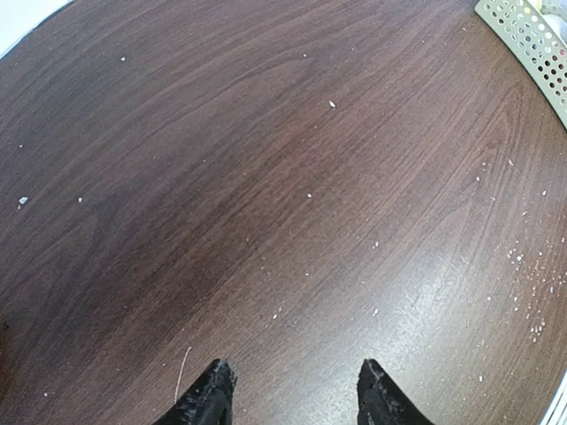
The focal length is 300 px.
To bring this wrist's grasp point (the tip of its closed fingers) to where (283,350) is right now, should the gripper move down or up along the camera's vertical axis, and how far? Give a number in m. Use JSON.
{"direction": "down", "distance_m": 0.029}

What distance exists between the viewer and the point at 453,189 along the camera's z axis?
0.752 feet

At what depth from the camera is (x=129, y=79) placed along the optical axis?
19.4cm

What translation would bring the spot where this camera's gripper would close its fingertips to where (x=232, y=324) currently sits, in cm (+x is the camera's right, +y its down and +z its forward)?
(-3.8, 1.1, 8.3)

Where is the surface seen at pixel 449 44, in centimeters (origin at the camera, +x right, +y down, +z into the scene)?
(18.7, -20.9, 27.6)

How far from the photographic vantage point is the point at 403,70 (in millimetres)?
247

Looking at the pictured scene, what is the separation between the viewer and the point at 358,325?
0.627 feet

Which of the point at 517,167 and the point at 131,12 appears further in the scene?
the point at 517,167

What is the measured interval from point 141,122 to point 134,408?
199mm

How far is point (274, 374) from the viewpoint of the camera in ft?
0.572

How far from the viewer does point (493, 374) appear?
20.4 centimetres

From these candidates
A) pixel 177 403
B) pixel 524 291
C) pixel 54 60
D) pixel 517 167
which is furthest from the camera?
pixel 517 167

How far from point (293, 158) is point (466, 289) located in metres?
0.175

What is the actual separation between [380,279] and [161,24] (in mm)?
281

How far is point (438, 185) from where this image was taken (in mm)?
227

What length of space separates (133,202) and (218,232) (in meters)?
0.062

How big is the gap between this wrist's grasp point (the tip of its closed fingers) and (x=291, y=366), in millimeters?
94

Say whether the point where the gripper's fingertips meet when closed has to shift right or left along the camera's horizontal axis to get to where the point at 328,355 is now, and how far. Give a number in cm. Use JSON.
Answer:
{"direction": "right", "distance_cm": 2.4}

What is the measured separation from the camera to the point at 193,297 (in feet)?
0.574

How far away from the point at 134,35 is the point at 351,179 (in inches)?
8.86

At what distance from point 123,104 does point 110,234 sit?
99 mm

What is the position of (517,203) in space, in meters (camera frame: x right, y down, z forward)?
(0.233, -0.019, 0.246)

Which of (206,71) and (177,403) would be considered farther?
(206,71)

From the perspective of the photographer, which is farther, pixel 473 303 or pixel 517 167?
pixel 517 167

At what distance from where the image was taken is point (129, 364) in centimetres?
15.7

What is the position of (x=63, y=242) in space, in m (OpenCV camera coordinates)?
(-0.155, 0.014, 0.163)

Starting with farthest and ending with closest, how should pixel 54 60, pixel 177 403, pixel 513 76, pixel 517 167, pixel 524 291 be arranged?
1. pixel 513 76
2. pixel 517 167
3. pixel 524 291
4. pixel 54 60
5. pixel 177 403
